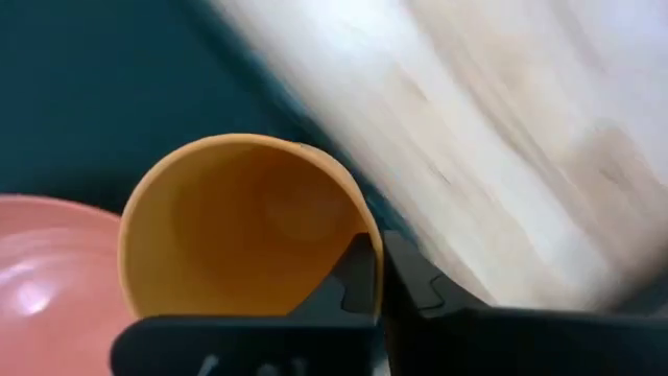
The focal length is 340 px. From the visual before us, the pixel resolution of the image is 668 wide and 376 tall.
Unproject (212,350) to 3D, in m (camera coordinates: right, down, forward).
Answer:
(-0.013, 0.017, 0.035)

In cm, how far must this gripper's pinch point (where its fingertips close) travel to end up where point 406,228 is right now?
12.3

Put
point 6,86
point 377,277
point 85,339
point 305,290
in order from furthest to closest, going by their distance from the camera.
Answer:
point 85,339 → point 6,86 → point 305,290 → point 377,277

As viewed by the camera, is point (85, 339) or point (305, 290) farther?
point (85, 339)

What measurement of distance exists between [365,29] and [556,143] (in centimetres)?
14.3

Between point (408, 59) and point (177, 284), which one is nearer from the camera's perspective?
point (177, 284)

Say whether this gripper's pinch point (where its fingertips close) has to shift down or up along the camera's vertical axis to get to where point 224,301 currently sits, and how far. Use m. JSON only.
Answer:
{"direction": "down", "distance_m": 0.021}

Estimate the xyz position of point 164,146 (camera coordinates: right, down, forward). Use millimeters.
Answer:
(-106, -28, 206)

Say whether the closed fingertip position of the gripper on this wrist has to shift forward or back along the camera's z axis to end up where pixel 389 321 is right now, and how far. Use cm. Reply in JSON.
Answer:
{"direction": "back", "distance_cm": 2.9}

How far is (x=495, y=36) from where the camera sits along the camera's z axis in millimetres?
204

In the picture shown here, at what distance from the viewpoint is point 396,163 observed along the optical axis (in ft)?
0.714

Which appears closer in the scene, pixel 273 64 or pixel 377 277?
pixel 377 277

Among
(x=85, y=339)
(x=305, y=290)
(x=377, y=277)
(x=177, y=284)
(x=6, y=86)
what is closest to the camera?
(x=377, y=277)

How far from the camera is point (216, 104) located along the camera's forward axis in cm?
20.3

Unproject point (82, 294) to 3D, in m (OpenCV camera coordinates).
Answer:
(-0.162, 0.065, 0.213)

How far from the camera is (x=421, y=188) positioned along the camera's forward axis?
22.2cm

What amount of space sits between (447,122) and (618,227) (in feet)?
0.476

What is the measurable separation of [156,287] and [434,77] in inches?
7.27

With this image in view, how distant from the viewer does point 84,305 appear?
215 millimetres

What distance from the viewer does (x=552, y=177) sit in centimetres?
22.4

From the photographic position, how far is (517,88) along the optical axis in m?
0.211

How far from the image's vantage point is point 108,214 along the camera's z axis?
7.72 inches

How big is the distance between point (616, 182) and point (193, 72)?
0.282 meters

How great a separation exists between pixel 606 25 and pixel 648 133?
0.250 ft

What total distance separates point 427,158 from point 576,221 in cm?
11.6

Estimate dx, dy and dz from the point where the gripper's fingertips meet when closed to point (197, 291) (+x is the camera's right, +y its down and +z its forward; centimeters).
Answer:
(-5.9, 1.6, 0.6)

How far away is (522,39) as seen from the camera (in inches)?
8.09
